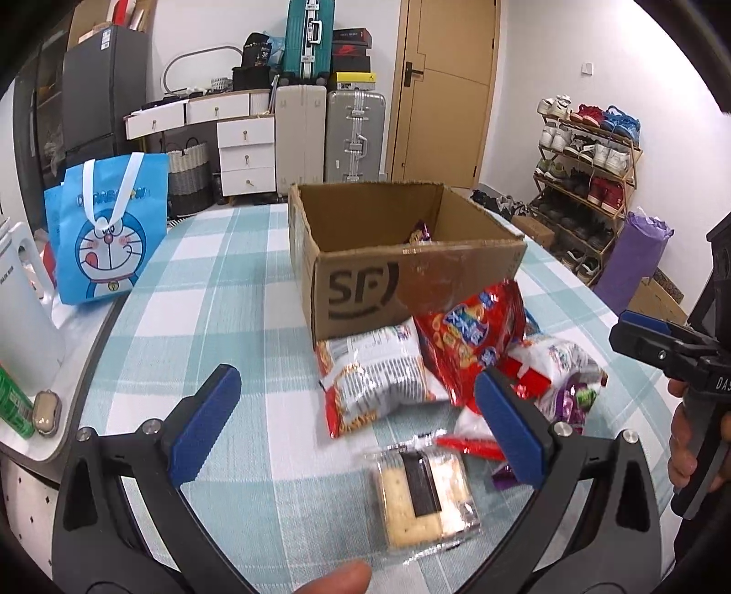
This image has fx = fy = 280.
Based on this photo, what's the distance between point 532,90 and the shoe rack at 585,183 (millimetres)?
1164
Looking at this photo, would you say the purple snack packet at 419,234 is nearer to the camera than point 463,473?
No.
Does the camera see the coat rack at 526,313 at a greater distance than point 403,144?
Coat rack not visible.
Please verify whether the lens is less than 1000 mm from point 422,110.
No.
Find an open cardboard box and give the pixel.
366,293
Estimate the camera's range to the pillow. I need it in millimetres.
Pillow not found.
